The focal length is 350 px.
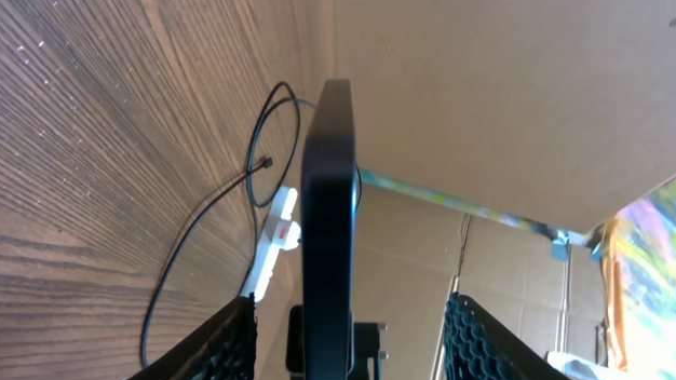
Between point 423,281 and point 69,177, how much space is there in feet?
3.11

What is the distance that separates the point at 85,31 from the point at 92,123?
0.06 metres

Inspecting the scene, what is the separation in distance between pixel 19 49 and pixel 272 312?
76.3cm

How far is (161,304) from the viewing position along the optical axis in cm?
36.7

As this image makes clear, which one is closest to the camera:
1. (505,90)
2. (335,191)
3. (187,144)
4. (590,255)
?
(335,191)

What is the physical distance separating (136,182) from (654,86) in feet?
2.57

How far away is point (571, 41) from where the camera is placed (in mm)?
564

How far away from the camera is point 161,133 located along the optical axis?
0.29m

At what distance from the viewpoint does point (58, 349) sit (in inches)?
10.03

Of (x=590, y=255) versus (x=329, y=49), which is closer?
(x=329, y=49)

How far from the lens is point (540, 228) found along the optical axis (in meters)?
1.09

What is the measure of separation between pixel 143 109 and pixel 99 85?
42mm

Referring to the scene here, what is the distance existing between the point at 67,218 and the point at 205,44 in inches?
7.22

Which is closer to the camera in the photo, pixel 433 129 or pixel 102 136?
pixel 102 136

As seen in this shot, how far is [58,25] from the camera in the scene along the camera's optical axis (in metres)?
0.19

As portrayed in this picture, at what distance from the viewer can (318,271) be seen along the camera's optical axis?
5.5 cm

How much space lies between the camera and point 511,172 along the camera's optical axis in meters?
0.90

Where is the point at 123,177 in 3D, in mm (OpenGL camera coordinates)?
(-164, 10, -268)

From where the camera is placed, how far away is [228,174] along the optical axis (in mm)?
428

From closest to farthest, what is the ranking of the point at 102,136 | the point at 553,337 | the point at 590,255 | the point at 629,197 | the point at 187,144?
the point at 102,136
the point at 187,144
the point at 629,197
the point at 553,337
the point at 590,255

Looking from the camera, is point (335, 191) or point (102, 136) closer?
point (335, 191)

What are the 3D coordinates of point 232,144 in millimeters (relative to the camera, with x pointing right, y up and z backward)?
(-125, 55, -419)

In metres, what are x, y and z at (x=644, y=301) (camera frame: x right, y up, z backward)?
(0.877, -0.320, -0.986)
